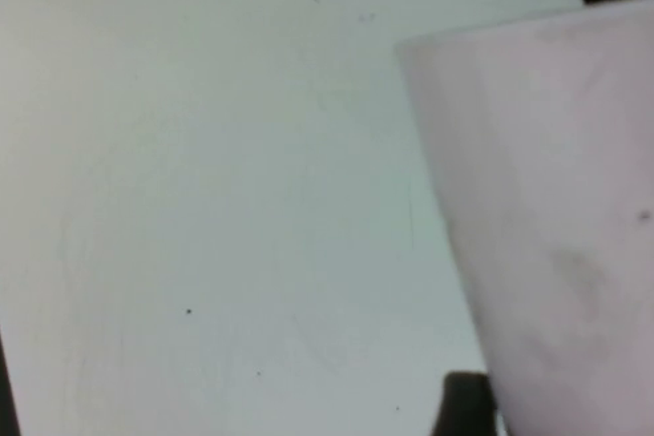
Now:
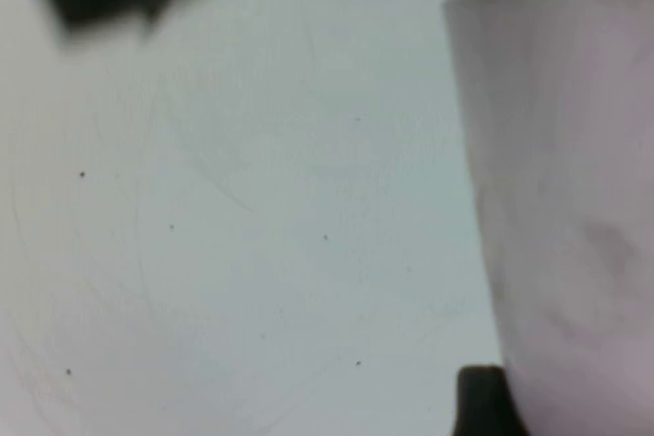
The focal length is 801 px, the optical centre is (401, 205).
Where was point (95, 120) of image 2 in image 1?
[199, 261]
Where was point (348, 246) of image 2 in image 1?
[410, 418]
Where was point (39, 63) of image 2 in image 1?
[161, 203]
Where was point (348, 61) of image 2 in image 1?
[434, 243]
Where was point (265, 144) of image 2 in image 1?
[347, 307]
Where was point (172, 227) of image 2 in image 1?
[249, 373]
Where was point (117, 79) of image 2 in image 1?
[226, 227]
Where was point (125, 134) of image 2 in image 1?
[224, 279]
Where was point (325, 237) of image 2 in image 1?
[389, 405]
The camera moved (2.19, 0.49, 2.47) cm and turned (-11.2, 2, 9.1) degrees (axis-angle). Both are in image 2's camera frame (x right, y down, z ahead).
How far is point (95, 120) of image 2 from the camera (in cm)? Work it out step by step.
In image 1: (199, 261)
Lens distortion: small
Corrected for the turn = (199, 261) rotated by (11.2, -2, -9.1) degrees = (168, 138)
Disparity in x = 168 − 95 = 73 px
Pixels from centre = 168 − 401 = -233 px
Depth = (focal length × move right − pixels from centre × move ahead) ÷ disparity = (801 × 2.19 − (-233) × 2.47) ÷ 73 = (1754.19 − (-575.51)) ÷ 73 = 2329.7 ÷ 73 = 31.9 cm
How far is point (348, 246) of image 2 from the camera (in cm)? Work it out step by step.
In image 1: (410, 418)
Lens distortion: small
Corrected for the turn = (410, 418) rotated by (11.2, -2, -9.1) degrees = (403, 255)
Disparity in x = 403 − 348 = 55 px
Pixels from centre = 403 − 401 = 2 px
Depth = (focal length × move right − pixels from centre × move ahead) ÷ disparity = (801 × 2.19 − 2 × 2.47) ÷ 55 = (1754.19 − 4.94) ÷ 55 = 1749.25 ÷ 55 = 31.8 cm
